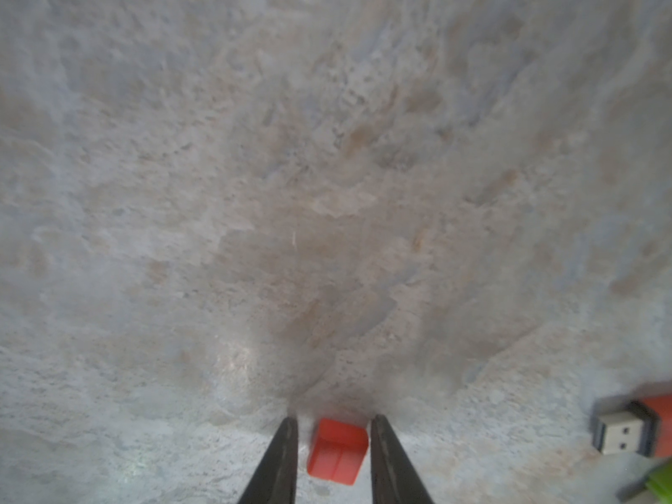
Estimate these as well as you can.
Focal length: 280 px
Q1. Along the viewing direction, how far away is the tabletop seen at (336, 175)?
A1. approx. 2.9 inches

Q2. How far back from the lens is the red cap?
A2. approx. 3.5 inches

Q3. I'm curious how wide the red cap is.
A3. approx. 0.7 inches

